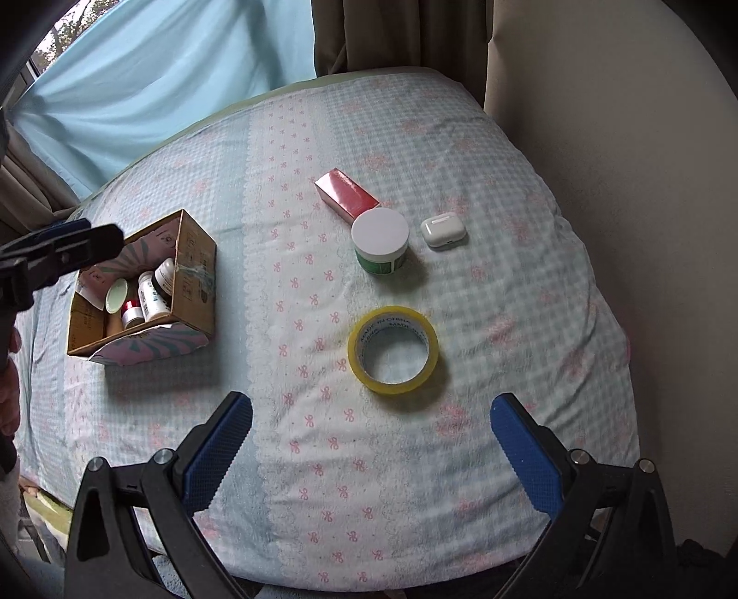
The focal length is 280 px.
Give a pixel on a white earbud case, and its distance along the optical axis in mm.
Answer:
[443, 231], 352 mm

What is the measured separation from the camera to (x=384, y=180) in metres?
0.409

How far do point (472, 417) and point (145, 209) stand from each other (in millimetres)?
759

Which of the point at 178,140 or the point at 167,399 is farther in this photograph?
the point at 178,140

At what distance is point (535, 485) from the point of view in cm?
6.7

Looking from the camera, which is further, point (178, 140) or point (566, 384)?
point (178, 140)

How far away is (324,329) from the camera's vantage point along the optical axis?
347 mm

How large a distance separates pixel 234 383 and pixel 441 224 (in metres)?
0.346

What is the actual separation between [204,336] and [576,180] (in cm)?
75.1

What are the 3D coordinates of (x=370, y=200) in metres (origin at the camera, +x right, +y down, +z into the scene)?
(0.003, -0.152, 0.357)

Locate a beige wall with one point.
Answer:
(646, 184)

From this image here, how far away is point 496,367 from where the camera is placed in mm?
302

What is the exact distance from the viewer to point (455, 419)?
288 mm

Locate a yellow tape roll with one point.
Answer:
(393, 350)

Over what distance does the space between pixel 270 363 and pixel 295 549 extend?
24.9cm

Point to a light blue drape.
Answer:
(161, 68)

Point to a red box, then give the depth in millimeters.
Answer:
(347, 196), 363 millimeters

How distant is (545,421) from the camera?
27.1 centimetres

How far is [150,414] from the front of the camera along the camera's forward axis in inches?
12.99

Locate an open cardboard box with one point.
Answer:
(194,267)

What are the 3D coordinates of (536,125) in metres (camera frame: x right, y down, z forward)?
(0.414, -0.466, 0.487)

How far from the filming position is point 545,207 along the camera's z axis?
14.47 inches
